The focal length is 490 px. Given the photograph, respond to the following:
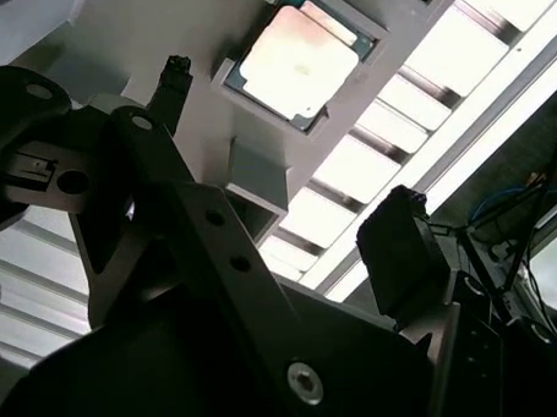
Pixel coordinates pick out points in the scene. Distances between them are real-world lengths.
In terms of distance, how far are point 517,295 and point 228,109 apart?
107.2cm

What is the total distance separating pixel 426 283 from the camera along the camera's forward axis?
5.01 inches

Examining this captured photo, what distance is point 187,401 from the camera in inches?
2.51

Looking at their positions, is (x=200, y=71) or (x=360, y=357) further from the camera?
(x=200, y=71)

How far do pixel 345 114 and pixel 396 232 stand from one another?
0.12 m

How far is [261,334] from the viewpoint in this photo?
0.225 feet

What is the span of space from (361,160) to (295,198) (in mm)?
44

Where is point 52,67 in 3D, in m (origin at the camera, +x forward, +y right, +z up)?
(0.212, -0.103, 0.064)

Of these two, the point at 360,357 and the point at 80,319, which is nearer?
the point at 360,357

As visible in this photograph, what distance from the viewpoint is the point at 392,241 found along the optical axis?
14.2cm

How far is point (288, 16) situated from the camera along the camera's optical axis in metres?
0.20

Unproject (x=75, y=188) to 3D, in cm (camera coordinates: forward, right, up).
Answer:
(10.0, -4.3, 0.4)

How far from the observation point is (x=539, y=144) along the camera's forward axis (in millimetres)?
1251

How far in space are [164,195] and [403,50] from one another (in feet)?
0.58

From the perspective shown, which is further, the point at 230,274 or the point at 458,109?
the point at 458,109

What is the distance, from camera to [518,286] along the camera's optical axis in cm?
114.8

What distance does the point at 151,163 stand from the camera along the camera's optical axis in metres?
0.10

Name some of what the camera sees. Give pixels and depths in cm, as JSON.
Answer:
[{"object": "cpu", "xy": [302, 64], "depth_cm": 21.5}]
